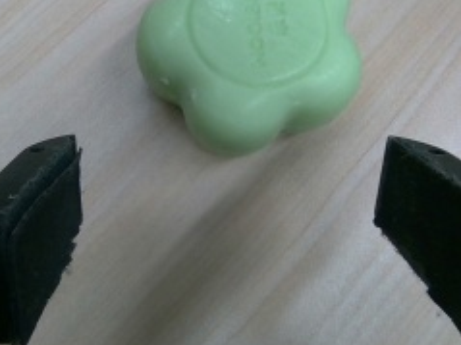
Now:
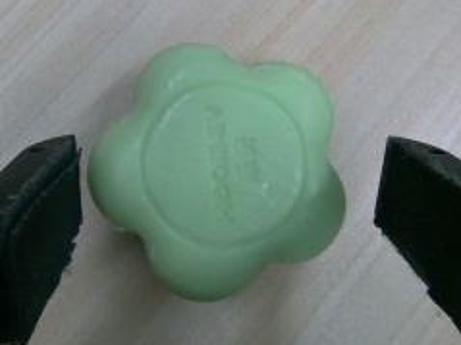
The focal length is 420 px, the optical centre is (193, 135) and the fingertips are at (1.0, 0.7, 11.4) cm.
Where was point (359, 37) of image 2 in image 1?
out of view
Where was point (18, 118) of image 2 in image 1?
[65, 23]
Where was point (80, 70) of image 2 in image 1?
out of view
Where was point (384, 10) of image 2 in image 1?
out of view
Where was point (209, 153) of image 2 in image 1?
[245, 13]
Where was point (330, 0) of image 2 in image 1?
out of view
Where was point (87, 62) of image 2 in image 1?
out of view
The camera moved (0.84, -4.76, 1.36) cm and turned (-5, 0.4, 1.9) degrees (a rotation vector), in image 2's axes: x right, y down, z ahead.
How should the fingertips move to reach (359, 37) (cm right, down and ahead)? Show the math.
Match in image 1: out of view, so can't triangulate
Depth ≈ 14.0 cm
Right of the camera = (x - centre x) * depth / focal length = (359 - 193) * 14.0 / 420 = 5.5 cm
Down from the camera = (y - centre y) * depth / focal length = (37 - 135) * 14.0 / 420 = -3.3 cm
From the fingertips = (right, down, depth) - fingertips = (5.5, -3.3, 14.0) - (1.0, 0.7, 11.4) = (4.5, -4.0, 2.6) cm
Would the fingertips close on that exact spot? no
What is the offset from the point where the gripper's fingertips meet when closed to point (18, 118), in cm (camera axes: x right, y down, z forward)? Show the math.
Match in image 1: (65, 23)
Lens distortion: small
With the camera's turn undone = (65, 23) rotated by (5, -0.4, -1.9) degrees = (54, -13)
Shift in y = -13 - 118 = -131 px
Pixels from centre = -13 - 135 = -148 px
Depth = (focal length * move down - pixels from centre * move ahead) / shift = (420 * (-4.76) - (-148) * 1.36) / (-131) = (-1999.2 - (-201.28)) / (-131) = -1797.92 / (-131) = 13.7 cm
Right of the camera = (x - centre x) * depth / focal length = (18 - 193) * 13.7 / 420 = -5.7 cm
Down from the camera = (y - centre y) * depth / focal length = (118 - 135) * 13.7 / 420 = -0.6 cm
From the fingertips = (right, down, depth) - fingertips = (-5.7, -0.6, 13.7) - (1.0, 0.7, 11.4) = (-6.7, -1.3, 2.3) cm
Would the fingertips close on that exact spot? no
